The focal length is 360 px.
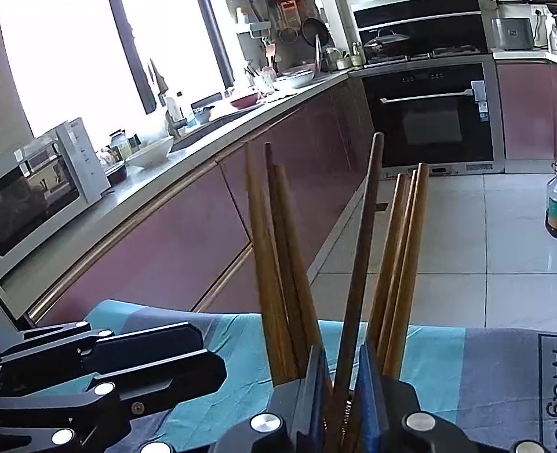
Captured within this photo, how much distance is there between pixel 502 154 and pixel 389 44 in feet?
3.266

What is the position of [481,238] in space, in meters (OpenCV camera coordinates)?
(0.934, 0.039, 1.459)

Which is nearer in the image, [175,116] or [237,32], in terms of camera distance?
[175,116]

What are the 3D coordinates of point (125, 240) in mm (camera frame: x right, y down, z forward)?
(-368, 24, 798)

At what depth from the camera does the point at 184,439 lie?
267 millimetres

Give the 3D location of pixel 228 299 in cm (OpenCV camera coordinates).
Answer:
(-16.0, 22.0, 108.6)

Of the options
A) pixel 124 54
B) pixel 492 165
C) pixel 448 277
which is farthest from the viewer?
pixel 492 165

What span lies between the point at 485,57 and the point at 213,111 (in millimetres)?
1526

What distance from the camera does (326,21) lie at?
95.01 inches

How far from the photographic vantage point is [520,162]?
1816mm

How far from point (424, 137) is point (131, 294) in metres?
1.933

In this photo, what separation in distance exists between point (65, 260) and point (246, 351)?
1.792 feet

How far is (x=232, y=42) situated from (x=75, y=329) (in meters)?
2.339

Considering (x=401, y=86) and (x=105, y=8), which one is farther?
(x=401, y=86)

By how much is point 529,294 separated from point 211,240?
114.6cm

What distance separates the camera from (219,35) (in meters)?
2.107

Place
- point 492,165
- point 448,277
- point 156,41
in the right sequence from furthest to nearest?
1. point 492,165
2. point 156,41
3. point 448,277

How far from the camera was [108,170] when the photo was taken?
108.0cm

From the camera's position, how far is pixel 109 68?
1459 millimetres

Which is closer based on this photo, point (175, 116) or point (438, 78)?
point (175, 116)

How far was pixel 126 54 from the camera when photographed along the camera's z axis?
153.1 cm

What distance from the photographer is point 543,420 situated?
163 millimetres

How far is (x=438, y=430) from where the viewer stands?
62 millimetres
